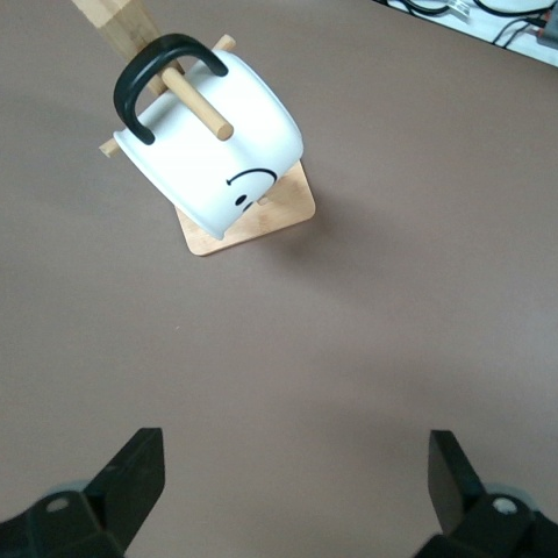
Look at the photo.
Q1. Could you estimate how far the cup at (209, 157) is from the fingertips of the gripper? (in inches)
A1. about 7.0 in

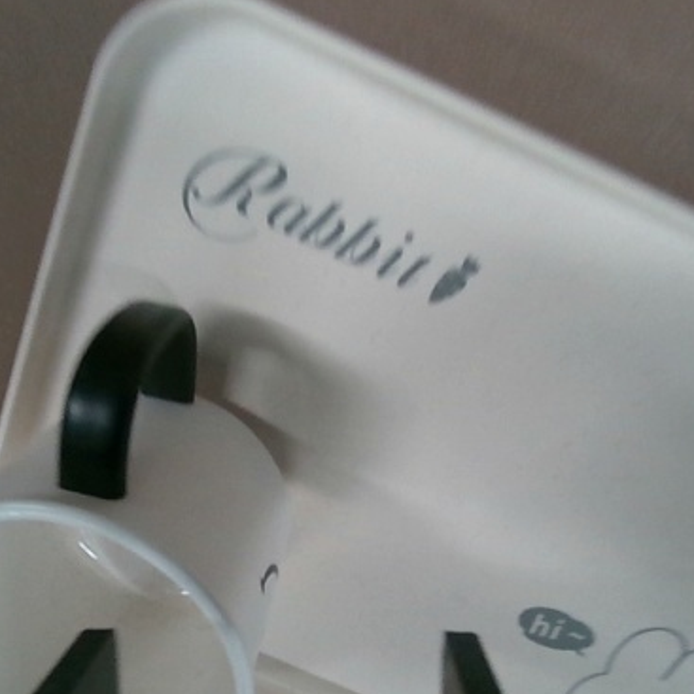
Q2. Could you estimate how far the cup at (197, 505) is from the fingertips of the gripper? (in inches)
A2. about 1.9 in

